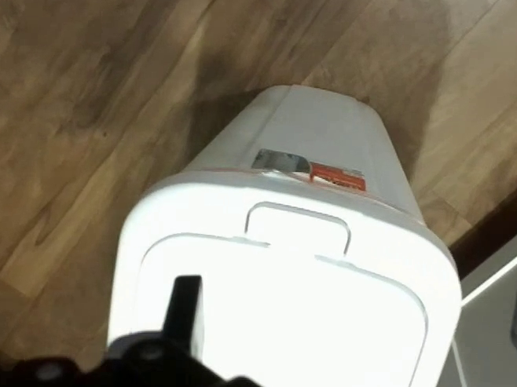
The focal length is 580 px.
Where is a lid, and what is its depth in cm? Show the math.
Location: (291, 304)
Opposite edges: (125, 223), (446, 351)
Size in the image = √((446 - 125)² + (351 - 223)²) = 346 px
Actual size ≈ 30.4 cm
Distance = focal length · actual size / size in the image = 580 · 30.4 / 346 = 51.0 cm
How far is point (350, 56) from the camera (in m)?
0.977
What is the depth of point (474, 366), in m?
0.817
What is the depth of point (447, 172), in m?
1.033
